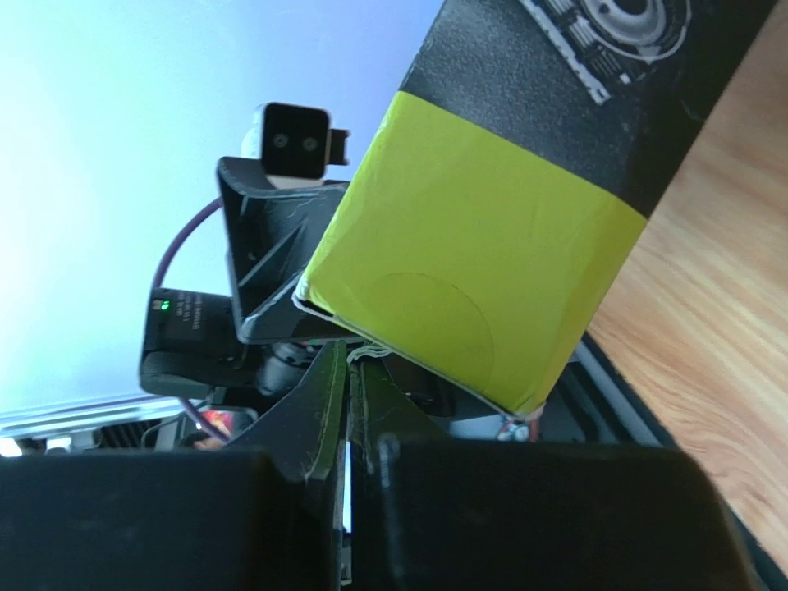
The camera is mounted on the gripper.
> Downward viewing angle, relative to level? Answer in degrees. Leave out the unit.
7
